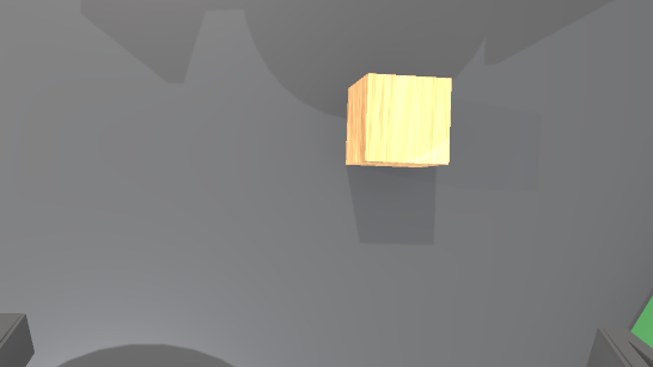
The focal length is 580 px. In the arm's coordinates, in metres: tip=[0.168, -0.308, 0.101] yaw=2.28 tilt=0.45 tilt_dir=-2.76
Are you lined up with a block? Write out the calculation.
Block: at (398, 121)
Going straight down, the gripper lands at: (262, 265)
Gap right in the image ≈ 0.038 m
Gap up in the image ≈ 0.045 m
Image right, in the arm's axes = (cos(yaw), sin(yaw)) = (cos(2.28), sin(2.28)) = (-0.651, 0.759)
Image up, in the arm's axes = (-sin(yaw), cos(yaw)) = (-0.759, -0.651)
Move = gap right × image right + gap up × image up = 0.038 × (-0.651, 0.759) + 0.045 × (-0.759, -0.651) = (-0.059, 0.000) m
Target = tip + move = (0.168, -0.308) + (-0.059, 0.000) = (0.109, -0.308) m
Length of the move = √((-0.059)² + 0.000²) = 0.059 m
Lined up (within 0.02 m)? 0.059 ≥ 0.02, so no
